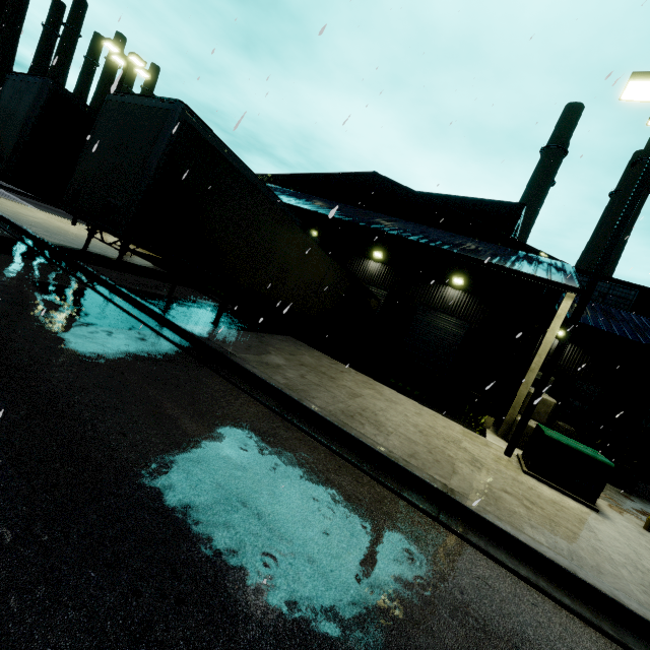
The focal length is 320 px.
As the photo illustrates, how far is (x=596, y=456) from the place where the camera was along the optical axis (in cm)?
717

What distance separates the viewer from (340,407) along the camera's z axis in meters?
6.79

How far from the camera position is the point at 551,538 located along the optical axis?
4.89 meters

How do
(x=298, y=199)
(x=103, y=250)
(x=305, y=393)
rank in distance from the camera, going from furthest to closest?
(x=298, y=199) → (x=103, y=250) → (x=305, y=393)

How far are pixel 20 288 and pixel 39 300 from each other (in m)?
0.62

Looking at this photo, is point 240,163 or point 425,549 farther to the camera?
point 240,163

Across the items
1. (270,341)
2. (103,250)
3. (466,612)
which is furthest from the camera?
(103,250)

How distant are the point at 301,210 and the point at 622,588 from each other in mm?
15502

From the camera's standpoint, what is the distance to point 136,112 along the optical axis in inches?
261

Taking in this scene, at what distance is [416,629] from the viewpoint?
9.17 ft

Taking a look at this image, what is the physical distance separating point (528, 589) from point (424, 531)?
132cm

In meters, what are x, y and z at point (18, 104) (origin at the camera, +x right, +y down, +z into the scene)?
(-8.02, -5.78, 8.51)

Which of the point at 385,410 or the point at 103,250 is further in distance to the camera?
the point at 103,250

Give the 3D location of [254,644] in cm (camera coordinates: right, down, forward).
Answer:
(-47, 215, 218)

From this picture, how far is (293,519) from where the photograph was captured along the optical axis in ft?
11.4

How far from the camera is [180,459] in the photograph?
365 cm

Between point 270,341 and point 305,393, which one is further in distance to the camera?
point 270,341

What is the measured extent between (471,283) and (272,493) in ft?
56.0

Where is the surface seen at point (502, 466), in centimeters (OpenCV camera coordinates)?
(404, 323, 741)

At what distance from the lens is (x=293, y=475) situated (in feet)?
13.9

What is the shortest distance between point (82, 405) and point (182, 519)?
6.68ft

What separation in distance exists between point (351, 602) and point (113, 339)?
18.9 ft

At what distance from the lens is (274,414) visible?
5.80 m
